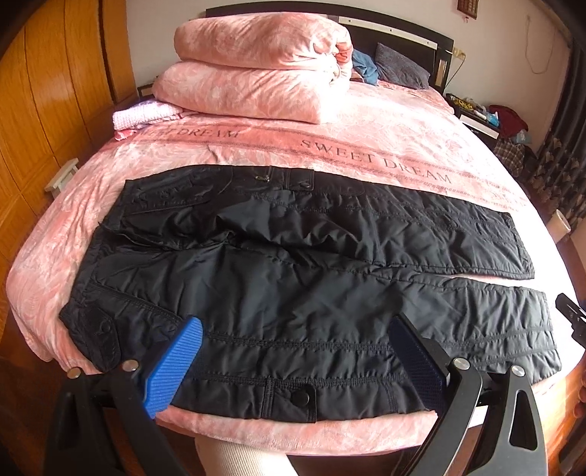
Relative to the camera, pixel (254, 110) sits at a depth of sixty-three centimetres.
The direct distance between pixel (291, 292) and pixel (134, 248) works out to twenty-six centimetres.
The picture puts pixel (134, 248) at a depth of thirty-one centimetres.
Between pixel (311, 440) and pixel (163, 276), the object deeper in the scene is pixel (163, 276).
